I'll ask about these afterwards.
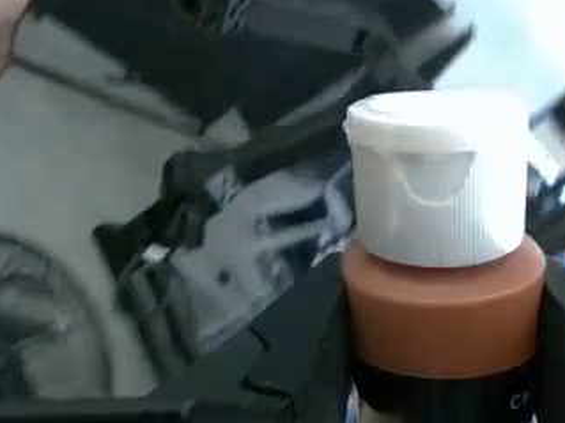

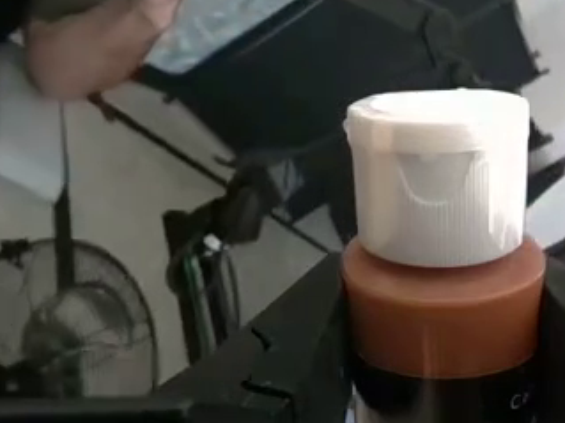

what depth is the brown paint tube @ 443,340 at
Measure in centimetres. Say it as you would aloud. eight centimetres
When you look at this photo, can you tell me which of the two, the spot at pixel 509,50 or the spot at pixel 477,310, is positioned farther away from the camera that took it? the spot at pixel 509,50
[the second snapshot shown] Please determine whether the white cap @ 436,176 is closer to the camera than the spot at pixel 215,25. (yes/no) yes
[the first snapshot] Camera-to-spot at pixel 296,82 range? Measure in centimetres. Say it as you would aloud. three hundred fifty-three centimetres
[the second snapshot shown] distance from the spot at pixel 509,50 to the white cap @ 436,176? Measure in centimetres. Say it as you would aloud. three hundred thirty-four centimetres
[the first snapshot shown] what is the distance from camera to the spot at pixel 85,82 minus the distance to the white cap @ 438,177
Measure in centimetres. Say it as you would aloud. two hundred seventy-five centimetres
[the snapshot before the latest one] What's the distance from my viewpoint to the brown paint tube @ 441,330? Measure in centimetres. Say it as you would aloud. eight centimetres
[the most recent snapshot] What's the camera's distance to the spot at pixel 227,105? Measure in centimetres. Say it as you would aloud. three hundred twenty-three centimetres
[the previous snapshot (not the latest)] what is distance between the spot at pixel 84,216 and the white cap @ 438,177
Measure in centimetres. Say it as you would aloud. two hundred twenty-five centimetres
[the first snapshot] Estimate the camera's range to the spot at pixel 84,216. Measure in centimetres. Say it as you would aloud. two hundred twenty-one centimetres
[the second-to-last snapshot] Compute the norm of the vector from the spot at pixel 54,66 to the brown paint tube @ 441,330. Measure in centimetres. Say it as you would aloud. two hundred eighty-six centimetres
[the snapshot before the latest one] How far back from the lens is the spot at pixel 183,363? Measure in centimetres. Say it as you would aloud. sixty-seven centimetres
